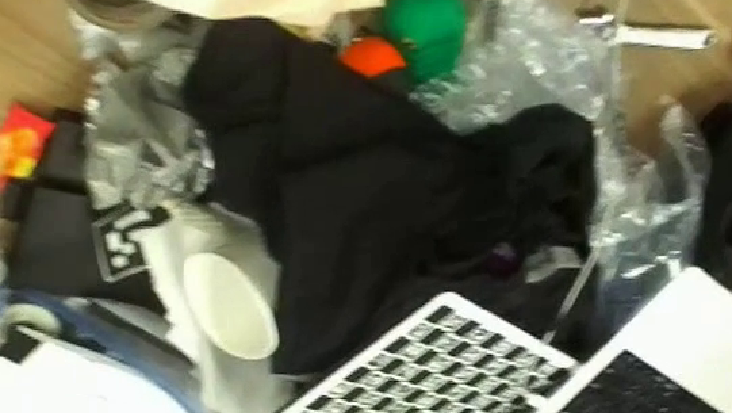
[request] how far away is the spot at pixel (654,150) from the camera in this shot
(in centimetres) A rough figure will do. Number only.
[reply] 90
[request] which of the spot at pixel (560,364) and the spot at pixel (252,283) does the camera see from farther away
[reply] spot at pixel (560,364)
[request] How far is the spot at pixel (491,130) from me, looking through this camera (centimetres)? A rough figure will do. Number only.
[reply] 69
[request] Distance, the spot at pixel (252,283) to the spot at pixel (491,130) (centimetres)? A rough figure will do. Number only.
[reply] 20
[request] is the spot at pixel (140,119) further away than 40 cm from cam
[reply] yes
